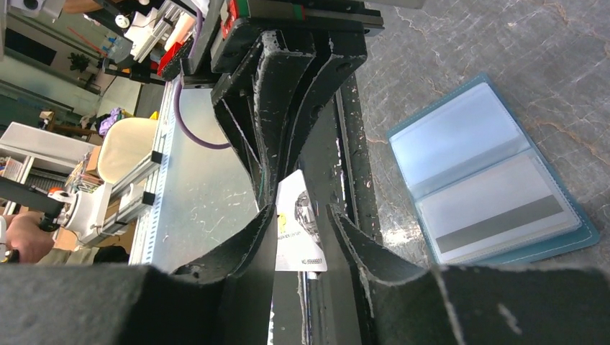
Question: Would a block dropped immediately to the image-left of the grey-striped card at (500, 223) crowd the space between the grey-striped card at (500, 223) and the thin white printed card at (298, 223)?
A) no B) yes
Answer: B

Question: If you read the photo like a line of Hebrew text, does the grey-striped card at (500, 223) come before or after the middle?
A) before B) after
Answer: A

